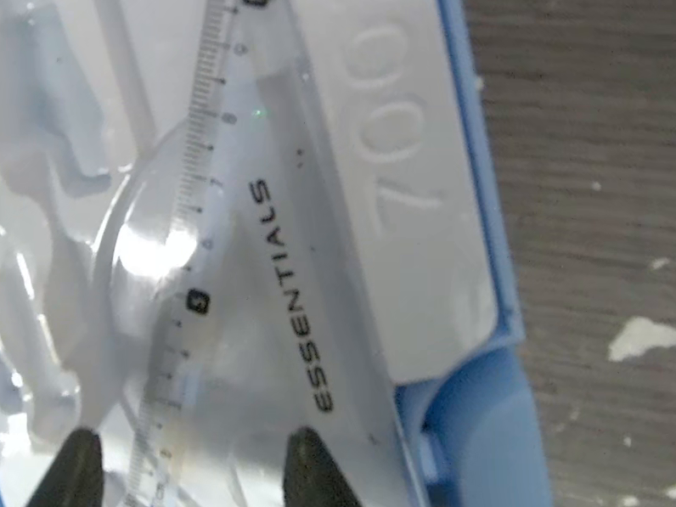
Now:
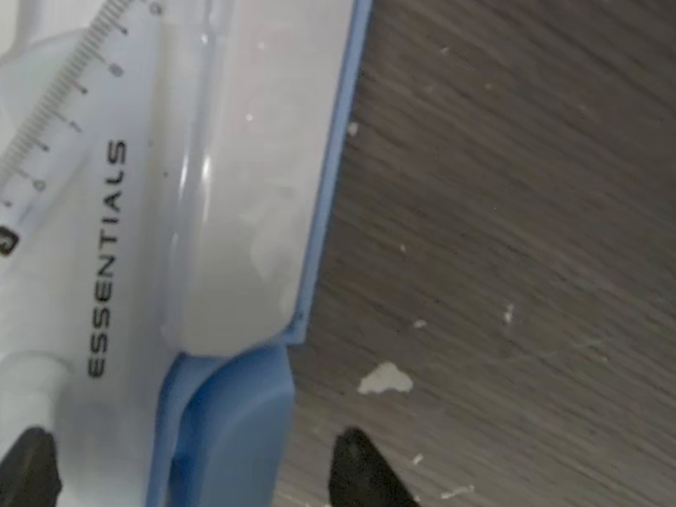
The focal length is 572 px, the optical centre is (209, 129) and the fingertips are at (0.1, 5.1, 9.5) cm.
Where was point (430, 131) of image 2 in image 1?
[575, 47]
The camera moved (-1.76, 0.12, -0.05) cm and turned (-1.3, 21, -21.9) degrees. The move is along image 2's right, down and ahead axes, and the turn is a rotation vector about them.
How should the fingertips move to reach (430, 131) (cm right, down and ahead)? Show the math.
In image 1: (575, 47)
Lens distortion: small
With the camera's turn undone = (575, 47) rotated by (1.3, -21, 21.9) degrees = (336, 133)
Parallax in x = 336 - 430 = -94 px
Pixels from centre = 336 - 209 = 127 px
Depth = (focal length * move right - pixels from centre * move ahead) / parallax = (572 * (-1.76) - 127 * (-0.05)) / (-94) = (-1006.72 - (-6.35)) / (-94) = -1000.37 / (-94) = 10.6 cm
Right of the camera = (x - centre x) * depth / focal length = (430 - 209) * 10.6 / 572 = 4.1 cm
Down from the camera = (y - centre y) * depth / focal length = (131 - 129) * 10.6 / 572 = 0.0 cm
From the fingertips = (right, down, depth) - fingertips = (4.1, 0.0, 10.6) - (0.1, 5.1, 9.5) = (4.0, -5.1, 1.1) cm
Is that point where the fingertips would close? no
